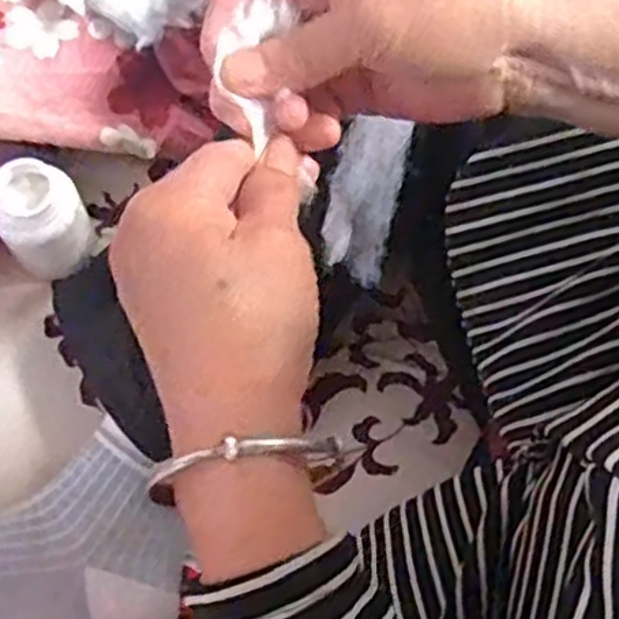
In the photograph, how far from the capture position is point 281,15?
1.085ft

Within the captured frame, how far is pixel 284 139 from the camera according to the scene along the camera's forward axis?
33.7 cm

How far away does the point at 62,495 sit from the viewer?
501 millimetres

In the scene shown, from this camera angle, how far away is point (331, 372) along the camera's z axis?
1.787 ft

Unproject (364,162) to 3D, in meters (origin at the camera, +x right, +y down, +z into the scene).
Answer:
(0.029, -0.077, 0.456)

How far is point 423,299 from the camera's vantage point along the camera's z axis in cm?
56.4

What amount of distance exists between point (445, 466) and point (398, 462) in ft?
0.096

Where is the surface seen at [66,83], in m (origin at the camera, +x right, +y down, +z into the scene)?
(-0.152, -0.141, 0.541)

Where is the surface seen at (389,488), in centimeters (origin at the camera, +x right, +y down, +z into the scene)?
(4.8, 10.8, 52.0)

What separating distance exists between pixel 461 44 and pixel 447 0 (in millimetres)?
16

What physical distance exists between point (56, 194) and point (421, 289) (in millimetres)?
236

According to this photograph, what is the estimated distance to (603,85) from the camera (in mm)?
325

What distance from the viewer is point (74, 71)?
54.9 centimetres

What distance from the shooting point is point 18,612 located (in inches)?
19.21

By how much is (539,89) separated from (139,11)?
303mm

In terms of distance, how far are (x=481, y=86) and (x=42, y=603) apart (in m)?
0.367

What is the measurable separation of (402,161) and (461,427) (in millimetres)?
183

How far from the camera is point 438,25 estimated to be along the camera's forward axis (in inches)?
11.88
